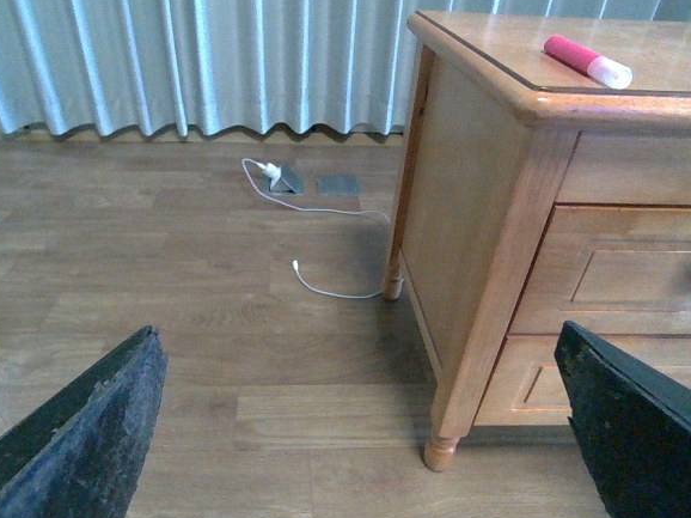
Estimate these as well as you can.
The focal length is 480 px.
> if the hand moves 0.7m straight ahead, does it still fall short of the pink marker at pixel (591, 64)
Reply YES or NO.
NO
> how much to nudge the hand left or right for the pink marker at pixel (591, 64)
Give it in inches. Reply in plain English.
With respect to the gripper tips, the lateral displacement of the pink marker at pixel (591, 64) is 8.3in right.
